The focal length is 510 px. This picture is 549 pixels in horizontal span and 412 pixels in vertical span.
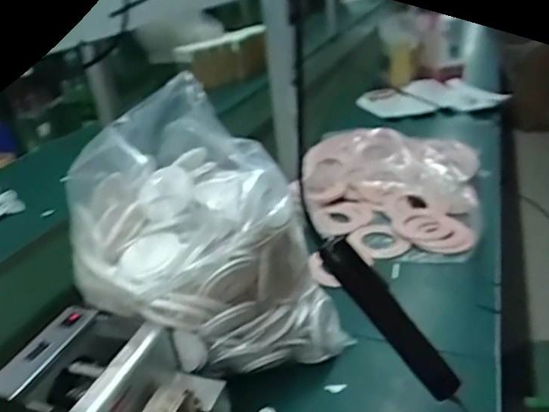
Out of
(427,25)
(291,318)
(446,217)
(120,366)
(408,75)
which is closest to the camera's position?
(120,366)

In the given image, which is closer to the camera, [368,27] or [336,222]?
[336,222]

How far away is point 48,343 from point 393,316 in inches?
13.67

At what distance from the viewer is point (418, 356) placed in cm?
53.4

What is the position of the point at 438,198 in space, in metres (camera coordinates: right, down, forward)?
(0.290, -0.014, 0.907)

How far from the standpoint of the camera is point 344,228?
923 millimetres

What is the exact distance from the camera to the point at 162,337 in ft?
1.694

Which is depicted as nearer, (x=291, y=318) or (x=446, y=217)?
(x=291, y=318)

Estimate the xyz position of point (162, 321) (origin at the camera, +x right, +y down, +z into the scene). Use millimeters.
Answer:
(-111, 113, 507)

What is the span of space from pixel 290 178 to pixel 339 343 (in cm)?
73.7

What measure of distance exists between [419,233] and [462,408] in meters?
0.434

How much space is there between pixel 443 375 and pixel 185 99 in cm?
39.7

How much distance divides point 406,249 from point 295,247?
1.032 ft

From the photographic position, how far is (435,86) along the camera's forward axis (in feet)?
5.217

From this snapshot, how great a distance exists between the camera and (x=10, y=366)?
0.474 meters

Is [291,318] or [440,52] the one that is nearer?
[291,318]

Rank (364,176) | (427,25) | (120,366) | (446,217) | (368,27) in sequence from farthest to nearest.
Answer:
(368,27) → (427,25) → (364,176) → (446,217) → (120,366)

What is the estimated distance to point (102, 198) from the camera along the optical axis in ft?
1.870

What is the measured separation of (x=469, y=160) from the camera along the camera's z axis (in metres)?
1.047

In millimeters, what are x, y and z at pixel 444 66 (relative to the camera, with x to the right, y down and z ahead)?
(569, -466, 1719)

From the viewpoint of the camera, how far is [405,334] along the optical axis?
1.761ft

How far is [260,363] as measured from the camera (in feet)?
1.925

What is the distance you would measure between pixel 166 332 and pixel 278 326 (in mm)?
135
